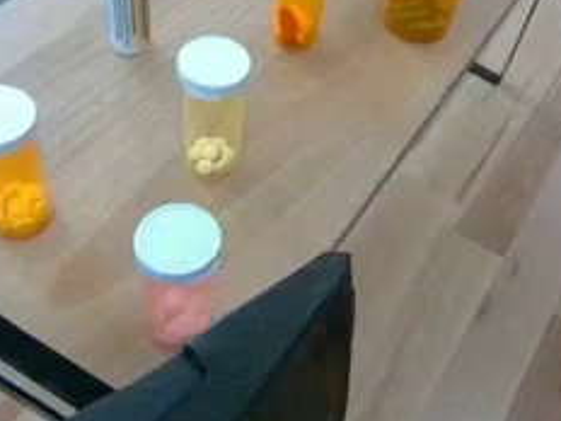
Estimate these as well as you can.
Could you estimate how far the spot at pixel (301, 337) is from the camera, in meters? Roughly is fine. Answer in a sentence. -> The spot at pixel (301, 337) lies at roughly 0.08 meters from the camera.
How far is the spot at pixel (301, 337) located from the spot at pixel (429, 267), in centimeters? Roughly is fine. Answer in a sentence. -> The straight-line distance between the spot at pixel (301, 337) and the spot at pixel (429, 267) is 43 centimeters.
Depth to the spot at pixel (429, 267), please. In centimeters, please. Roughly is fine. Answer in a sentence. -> The spot at pixel (429, 267) sits 50 centimeters from the camera.
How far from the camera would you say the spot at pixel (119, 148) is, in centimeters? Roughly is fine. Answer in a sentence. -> The distance between the lens and the spot at pixel (119, 148) is 35 centimeters.
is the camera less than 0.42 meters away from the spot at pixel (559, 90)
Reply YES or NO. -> NO
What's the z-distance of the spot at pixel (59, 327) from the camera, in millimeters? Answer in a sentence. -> From the viewpoint of this photo, the spot at pixel (59, 327) is 310 millimeters away.
